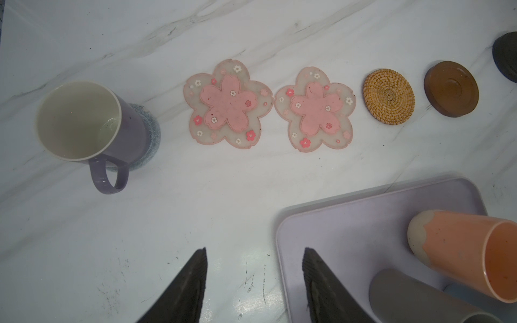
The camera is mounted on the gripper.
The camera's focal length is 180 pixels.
(1) If the grey-blue knitted coaster at <151, 123> were slid straight up to the top edge of the photo, would it still be in the left half?
Solution: Yes.
(2) To put the grey-blue knitted coaster at <151, 123> dead centre, is aiming the camera a bit more to the right the correct fix?
Solution: No.
(3) If this photo were flipped top to bottom, which half would the lavender mug at <90, 129> appear in, right or left?
Solution: Left.
